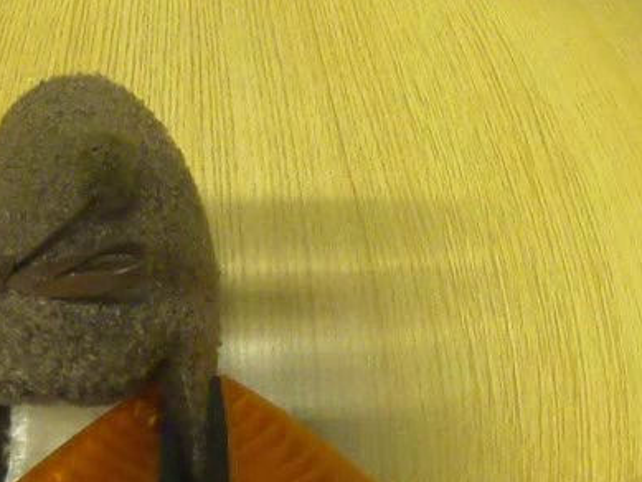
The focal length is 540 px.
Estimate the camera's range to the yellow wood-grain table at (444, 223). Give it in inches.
9.2 inches.
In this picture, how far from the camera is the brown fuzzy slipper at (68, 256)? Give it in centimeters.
12.9 centimeters.
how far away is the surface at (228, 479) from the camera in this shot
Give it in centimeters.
10.0 centimeters.
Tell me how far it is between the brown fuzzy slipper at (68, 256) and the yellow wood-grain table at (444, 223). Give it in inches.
6.2 inches.
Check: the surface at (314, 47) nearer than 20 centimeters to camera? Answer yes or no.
No.
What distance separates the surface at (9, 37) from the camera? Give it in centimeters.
23.4 centimeters.
